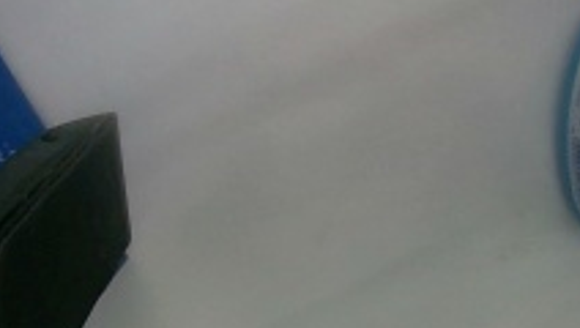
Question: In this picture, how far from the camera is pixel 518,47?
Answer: about 19.6 centimetres

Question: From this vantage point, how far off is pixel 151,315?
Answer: about 21.7 centimetres

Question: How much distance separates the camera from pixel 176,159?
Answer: about 20.4 centimetres

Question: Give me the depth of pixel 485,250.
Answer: about 21.3 centimetres

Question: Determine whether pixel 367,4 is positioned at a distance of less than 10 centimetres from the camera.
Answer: no

